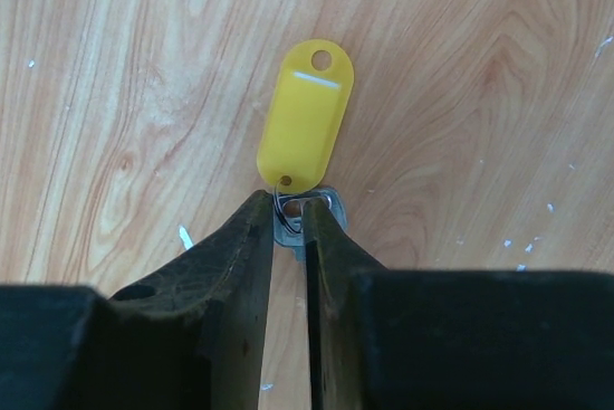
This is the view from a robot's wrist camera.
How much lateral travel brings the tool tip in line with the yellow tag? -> 9 millimeters to the right
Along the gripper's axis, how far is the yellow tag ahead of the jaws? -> 22 millimeters
